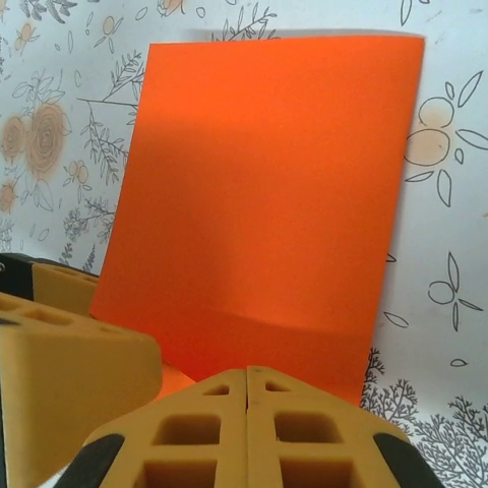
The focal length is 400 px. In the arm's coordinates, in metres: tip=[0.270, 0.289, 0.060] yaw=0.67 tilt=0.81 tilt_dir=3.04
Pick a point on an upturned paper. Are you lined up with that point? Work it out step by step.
Upturned paper: pixel (264, 183)
Going straight down, the gripper lands at: (321, 359)
Error right in the picture ≈ -0.019 m
Error up in the picture ≈ 0.057 m
Picture right, in the arm's axes = (cos(yaw), sin(yaw)) = (cos(0.67), sin(0.67)) = (0.784, 0.621)
Picture up, in the arm's axes = (-sin(yaw), cos(yaw)) = (-0.621, 0.784)
Move = error right · picture right + error up · picture up = -0.019 · (0.784, 0.621) + 0.057 · (-0.621, 0.784) = (-0.050, 0.033) m
Goal = tip + move = (0.270, 0.289) + (-0.050, 0.033) = (0.220, 0.322) m
Distance to move = √((-0.050)² + 0.033²) = 0.060 m
Lined up (within 0.02 m)? 0.060 ≥ 0.02, so no
